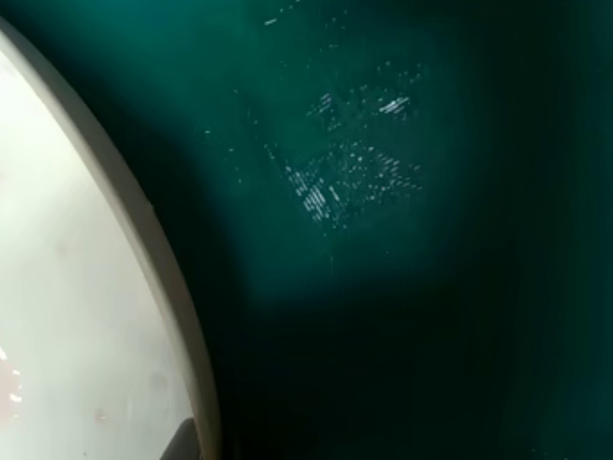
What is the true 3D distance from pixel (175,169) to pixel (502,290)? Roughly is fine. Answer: 51 millimetres.
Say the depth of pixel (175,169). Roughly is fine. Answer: 92 millimetres.
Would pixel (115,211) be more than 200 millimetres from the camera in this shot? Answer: No.
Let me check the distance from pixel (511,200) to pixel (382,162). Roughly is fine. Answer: 17 millimetres.
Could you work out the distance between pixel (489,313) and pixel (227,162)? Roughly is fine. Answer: 44 millimetres.
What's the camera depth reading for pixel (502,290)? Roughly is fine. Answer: 84 millimetres.
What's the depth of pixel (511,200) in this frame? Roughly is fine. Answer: 82 millimetres.
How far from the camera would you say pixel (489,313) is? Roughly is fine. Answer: 86 millimetres.
